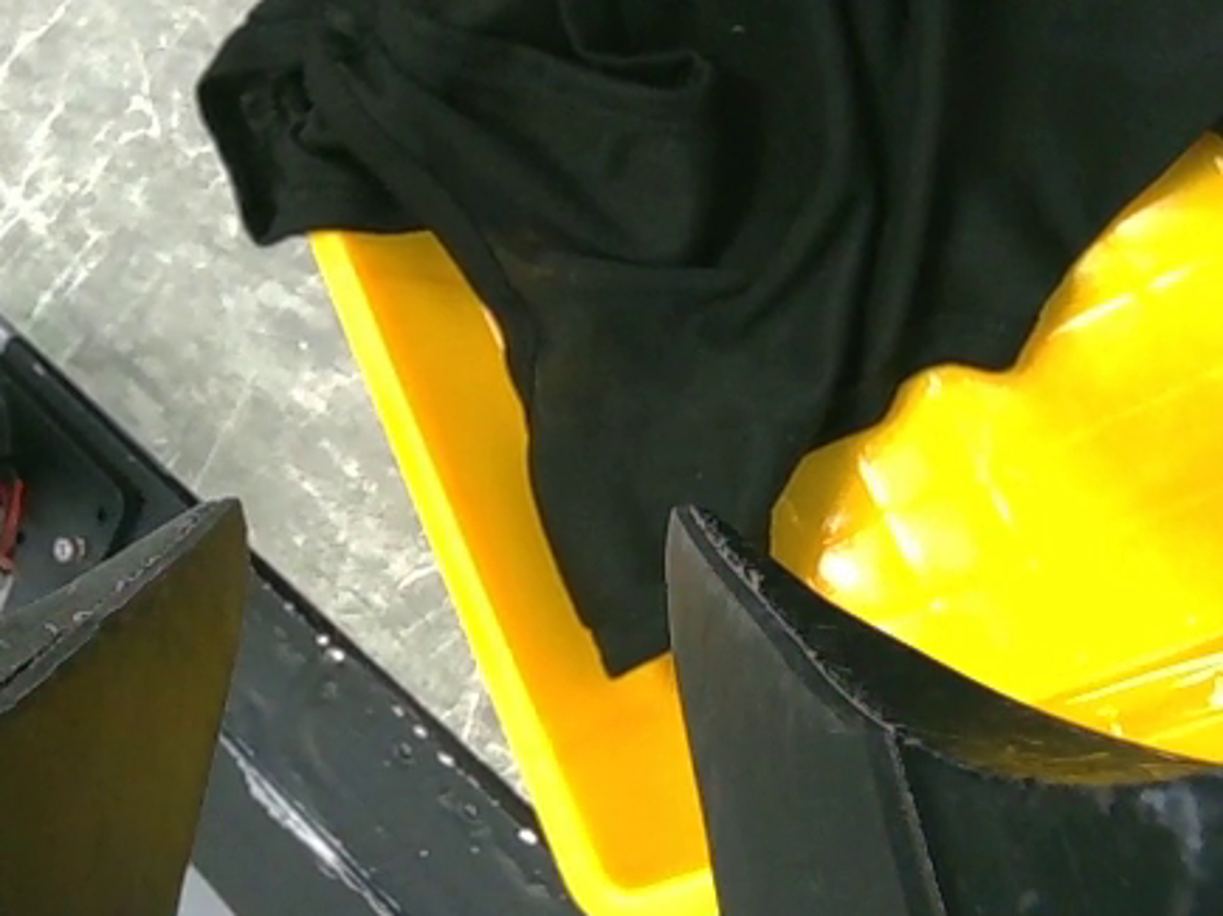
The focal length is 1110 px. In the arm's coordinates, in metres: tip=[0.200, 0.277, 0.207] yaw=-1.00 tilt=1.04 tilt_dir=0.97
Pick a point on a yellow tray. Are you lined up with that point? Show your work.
Yellow tray: pixel (1117, 525)
Going straight down, the gripper lands at: (853, 485)
Offset right in the image ≈ 0.064 m
Offset up in the image ≈ -0.009 m
Image right, in the arm's axes = (cos(yaw), sin(yaw)) = (cos(-1.00), sin(-1.00)) = (0.540, -0.841)
Image up, in the arm's axes = (-sin(yaw), cos(yaw)) = (0.841, 0.540)
Move = offset right · image right + offset up · image up = 0.064 · (0.540, -0.841) + (-0.009) · (0.841, 0.540) = (0.027, -0.059) m
Target = tip + move = (0.200, 0.277) + (0.027, -0.059) = (0.227, 0.218) m
Distance to move = √(0.027² + (-0.059)²) = 0.065 m
Lined up (within 0.02 m)? 0.065 ≥ 0.02, so no
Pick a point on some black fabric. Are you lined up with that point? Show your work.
Black fabric: pixel (784, 35)
Going straight down, the gripper lands at: (853, 485)
Offset right in the image ≈ -0.001 m
Offset up in the image ≈ 0.113 m
Image right, in the arm's axes = (cos(yaw), sin(yaw)) = (cos(-1.00), sin(-1.00)) = (0.540, -0.841)
Image up, in the arm's axes = (-sin(yaw), cos(yaw)) = (0.841, 0.540)
Move = offset right · image right + offset up · image up = -0.001 · (0.540, -0.841) + 0.113 · (0.841, 0.540) = (0.094, 0.062) m
Target = tip + move = (0.200, 0.277) + (0.094, 0.062) = (0.294, 0.339) m
Distance to move = √(0.094² + 0.062²) = 0.113 m
Lined up (within 0.02 m)? 0.113 ≥ 0.02, so no
